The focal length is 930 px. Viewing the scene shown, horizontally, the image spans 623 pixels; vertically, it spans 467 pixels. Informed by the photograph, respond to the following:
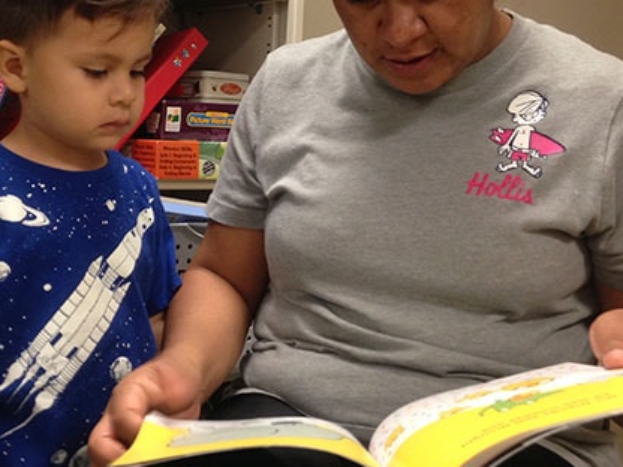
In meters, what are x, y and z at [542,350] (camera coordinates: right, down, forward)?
(0.21, 0.11, 0.89)

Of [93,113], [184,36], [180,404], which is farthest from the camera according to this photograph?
[184,36]

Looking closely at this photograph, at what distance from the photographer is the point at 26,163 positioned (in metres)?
0.97

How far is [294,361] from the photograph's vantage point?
930mm

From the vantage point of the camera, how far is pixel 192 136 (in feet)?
5.55

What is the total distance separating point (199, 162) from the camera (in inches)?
65.9

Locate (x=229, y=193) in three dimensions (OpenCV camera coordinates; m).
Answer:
(-0.09, -0.04, 1.05)

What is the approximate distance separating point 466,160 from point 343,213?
13 cm

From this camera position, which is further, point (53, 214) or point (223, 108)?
point (223, 108)

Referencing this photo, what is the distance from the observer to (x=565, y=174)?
0.88 m

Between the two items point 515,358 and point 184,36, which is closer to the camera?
point 515,358

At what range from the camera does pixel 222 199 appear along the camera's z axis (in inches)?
41.3

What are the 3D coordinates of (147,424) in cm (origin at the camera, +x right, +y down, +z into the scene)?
(-12, 14, 71)

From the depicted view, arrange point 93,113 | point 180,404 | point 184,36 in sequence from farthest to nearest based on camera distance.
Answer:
point 184,36 > point 93,113 > point 180,404

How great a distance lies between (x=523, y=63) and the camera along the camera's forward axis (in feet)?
3.06

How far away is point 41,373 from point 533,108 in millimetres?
564

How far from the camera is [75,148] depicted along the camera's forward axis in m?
1.02

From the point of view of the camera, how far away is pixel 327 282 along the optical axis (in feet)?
3.08

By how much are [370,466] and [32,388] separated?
477 millimetres

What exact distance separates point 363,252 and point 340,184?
0.08 m

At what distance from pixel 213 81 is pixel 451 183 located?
891mm

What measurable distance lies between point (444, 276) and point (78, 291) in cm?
38

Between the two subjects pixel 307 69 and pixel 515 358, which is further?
pixel 307 69
